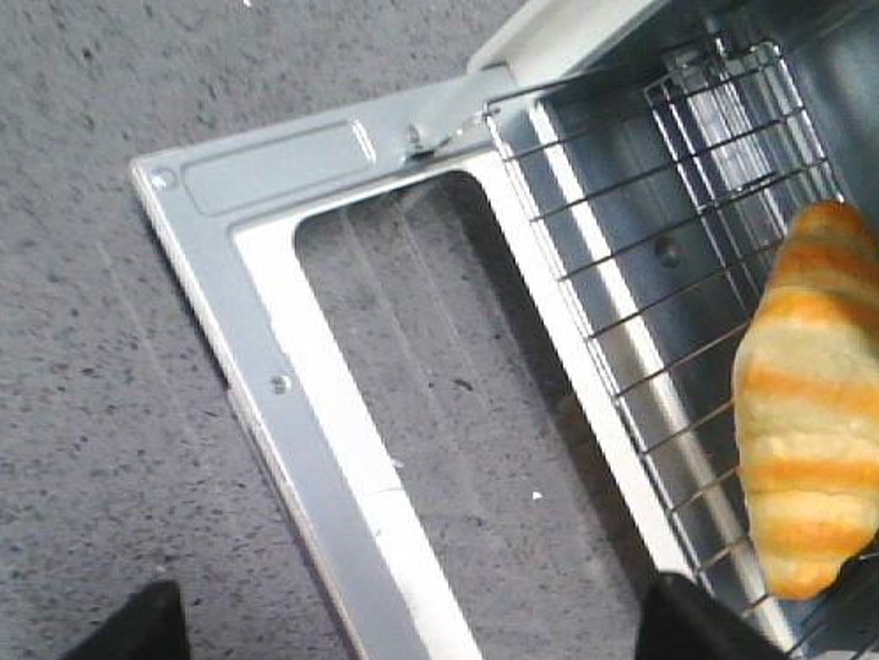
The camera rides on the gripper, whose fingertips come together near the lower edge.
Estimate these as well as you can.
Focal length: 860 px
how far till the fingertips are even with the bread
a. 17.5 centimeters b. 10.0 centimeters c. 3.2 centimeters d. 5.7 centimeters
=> a
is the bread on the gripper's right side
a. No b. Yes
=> b
